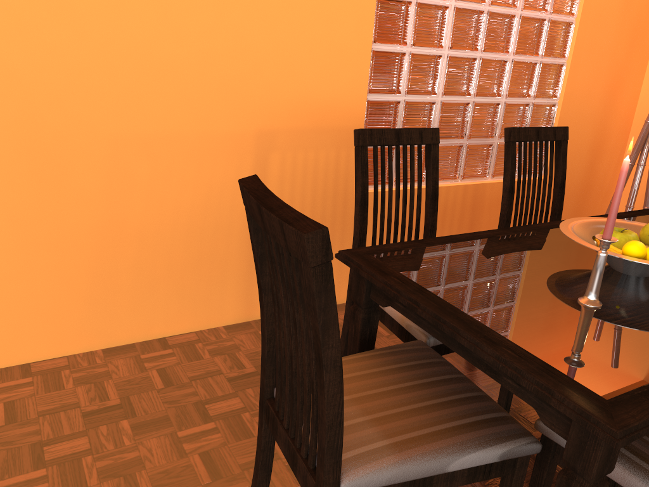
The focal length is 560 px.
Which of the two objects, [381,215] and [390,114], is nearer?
[381,215]

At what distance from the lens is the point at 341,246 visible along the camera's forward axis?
7.30 feet

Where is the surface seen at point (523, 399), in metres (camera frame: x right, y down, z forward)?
(0.32, 0.25, 0.90)

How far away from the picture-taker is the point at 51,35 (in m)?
1.50

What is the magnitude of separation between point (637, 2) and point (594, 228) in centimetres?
184

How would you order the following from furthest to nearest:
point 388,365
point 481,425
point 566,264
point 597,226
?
point 597,226 > point 566,264 > point 388,365 > point 481,425

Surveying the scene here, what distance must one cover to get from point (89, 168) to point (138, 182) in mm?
149

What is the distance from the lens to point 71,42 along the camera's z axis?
1525 mm

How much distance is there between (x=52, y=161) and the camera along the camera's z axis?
63.0 inches

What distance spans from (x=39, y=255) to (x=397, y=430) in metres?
1.24

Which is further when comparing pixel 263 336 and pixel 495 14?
pixel 495 14

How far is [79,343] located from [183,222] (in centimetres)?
51

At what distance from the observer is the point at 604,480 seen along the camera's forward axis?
0.82m

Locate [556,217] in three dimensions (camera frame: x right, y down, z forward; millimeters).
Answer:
(814, -90, 1970)

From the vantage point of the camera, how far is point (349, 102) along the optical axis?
2021 mm

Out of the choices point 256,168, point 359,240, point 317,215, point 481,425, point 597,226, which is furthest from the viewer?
point 317,215

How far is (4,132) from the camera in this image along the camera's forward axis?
152 centimetres

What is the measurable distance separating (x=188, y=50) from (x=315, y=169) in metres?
0.60

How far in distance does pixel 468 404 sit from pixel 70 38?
1366mm

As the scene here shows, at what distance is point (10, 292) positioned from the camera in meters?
1.66

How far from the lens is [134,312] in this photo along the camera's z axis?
1.88 m

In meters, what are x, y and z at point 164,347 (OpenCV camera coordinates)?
(-0.54, 0.35, 1.90)

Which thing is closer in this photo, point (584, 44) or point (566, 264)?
point (566, 264)
